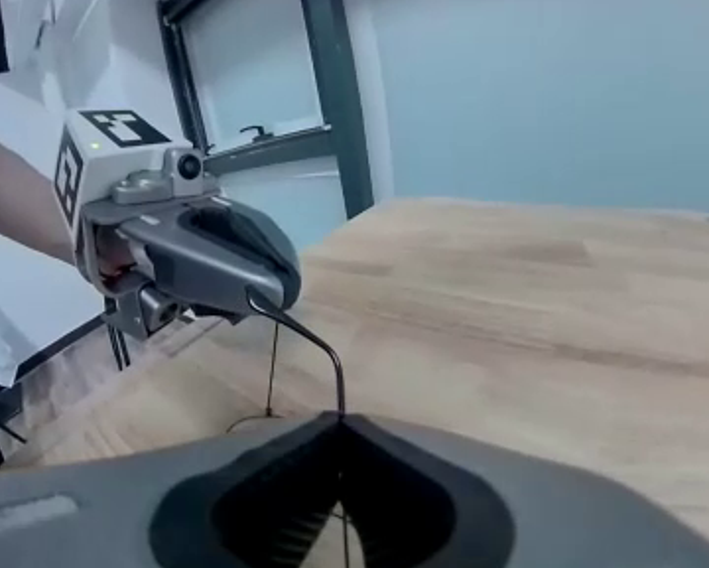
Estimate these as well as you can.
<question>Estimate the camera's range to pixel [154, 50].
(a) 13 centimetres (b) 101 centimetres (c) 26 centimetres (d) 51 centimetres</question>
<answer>(b)</answer>
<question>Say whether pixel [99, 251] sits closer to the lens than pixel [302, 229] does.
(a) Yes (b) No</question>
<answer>(a)</answer>
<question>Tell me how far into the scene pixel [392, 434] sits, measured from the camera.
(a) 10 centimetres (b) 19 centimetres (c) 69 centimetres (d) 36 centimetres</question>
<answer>(a)</answer>
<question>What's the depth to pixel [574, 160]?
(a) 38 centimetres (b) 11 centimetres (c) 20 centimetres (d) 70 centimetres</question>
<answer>(d)</answer>
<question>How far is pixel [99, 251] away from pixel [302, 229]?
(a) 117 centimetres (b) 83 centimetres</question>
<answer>(a)</answer>
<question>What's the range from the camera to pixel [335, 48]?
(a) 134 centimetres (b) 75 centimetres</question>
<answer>(b)</answer>
